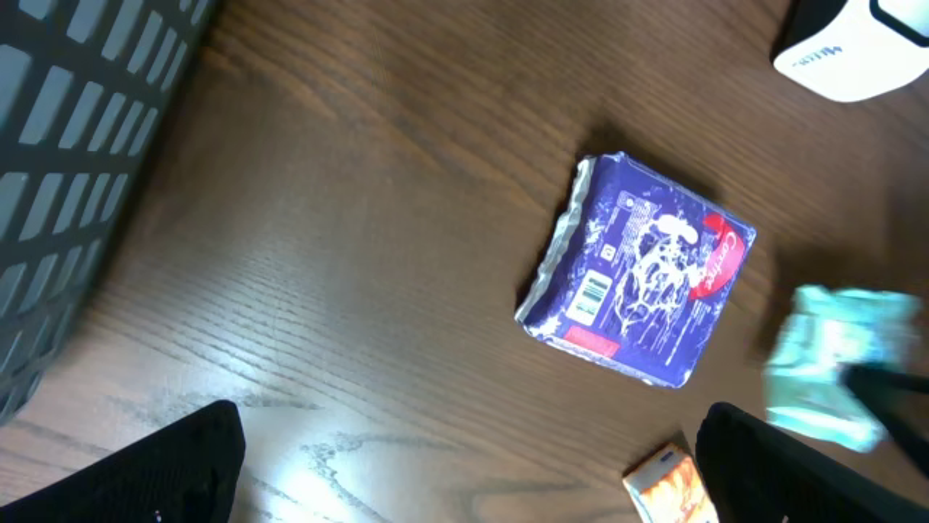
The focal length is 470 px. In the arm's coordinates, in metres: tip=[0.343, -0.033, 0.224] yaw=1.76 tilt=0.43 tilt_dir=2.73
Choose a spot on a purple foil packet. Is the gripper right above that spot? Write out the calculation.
Purple foil packet: pixel (649, 247)
Spot straight below the gripper: (378, 277)
Offset right in the picture ≈ 0.165 m
Offset up in the picture ≈ 0.023 m
Picture right, in the arm's axes = (cos(yaw), sin(yaw)) = (cos(1.76), sin(1.76)) = (-0.188, 0.982)
Picture up, in the arm's axes = (-sin(yaw), cos(yaw)) = (-0.982, -0.188)
Move = offset right * picture right + offset up * picture up = 0.165 * (-0.188, 0.982) + 0.023 * (-0.982, -0.188) = (-0.054, 0.158) m
New position = tip + move = (0.343, -0.033) + (-0.054, 0.158) = (0.289, 0.125) m
Distance to move = sqrt((-0.054)^2 + 0.158^2) = 0.167 m
Lined up (within 0.02 m)? 0.167 >= 0.02, so no
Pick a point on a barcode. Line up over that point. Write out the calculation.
Barcode: pixel (588, 299)
Spot straight below the gripper: (378, 277)
Offset right in the picture ≈ 0.125 m
Offset up in the picture ≈ -0.010 m
Picture right, in the arm's axes = (cos(yaw), sin(yaw)) = (cos(1.76), sin(1.76)) = (-0.188, 0.982)
Picture up, in the arm's axes = (-sin(yaw), cos(yaw)) = (-0.982, -0.188)
Move = offset right * picture right + offset up * picture up = 0.125 * (-0.188, 0.982) + (-0.010) * (-0.982, -0.188) = (-0.014, 0.125) m
New position = tip + move = (0.343, -0.033) + (-0.014, 0.125) = (0.329, 0.092) m
Distance to move = sqrt((-0.014)^2 + 0.125^2) = 0.126 m
Lined up already (within 0.02 m)? 0.126 >= 0.02, so no
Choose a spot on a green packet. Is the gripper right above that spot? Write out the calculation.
Green packet: pixel (846, 327)
Spot straight below the gripper: (378, 277)
Offset right in the picture ≈ 0.326 m
Offset up in the picture ≈ -0.034 m
Picture right, in the arm's axes = (cos(yaw), sin(yaw)) = (cos(1.76), sin(1.76)) = (-0.188, 0.982)
Picture up, in the arm's axes = (-sin(yaw), cos(yaw)) = (-0.982, -0.188)
Move = offset right * picture right + offset up * picture up = 0.326 * (-0.188, 0.982) + (-0.034) * (-0.982, -0.188) = (-0.028, 0.327) m
New position = tip + move = (0.343, -0.033) + (-0.028, 0.327) = (0.315, 0.294) m
Distance to move = sqrt((-0.028)^2 + 0.327^2) = 0.328 m
Lined up (within 0.02 m)? 0.328 >= 0.02, so no
